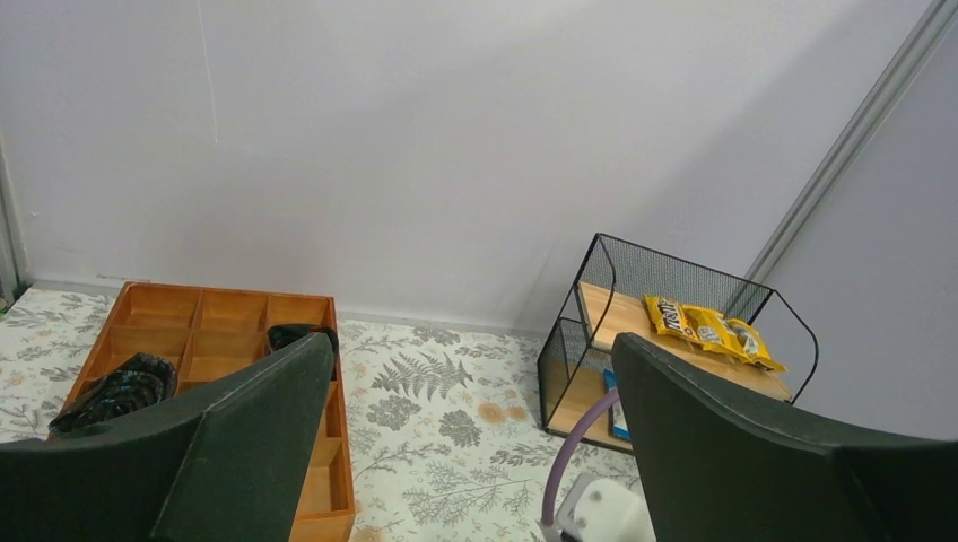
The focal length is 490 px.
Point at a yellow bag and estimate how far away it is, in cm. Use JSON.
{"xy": [749, 339], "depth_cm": 67.4}
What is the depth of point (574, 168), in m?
0.740
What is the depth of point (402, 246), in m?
0.746
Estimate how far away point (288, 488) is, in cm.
11.3
